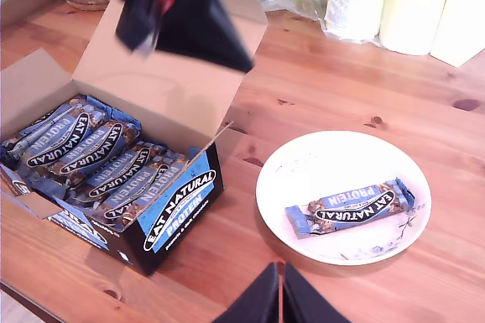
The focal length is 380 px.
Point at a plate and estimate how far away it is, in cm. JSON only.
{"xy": [289, 164], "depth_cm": 48.1}
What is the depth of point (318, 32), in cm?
72.0
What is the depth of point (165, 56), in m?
0.451
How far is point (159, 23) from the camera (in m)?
0.211
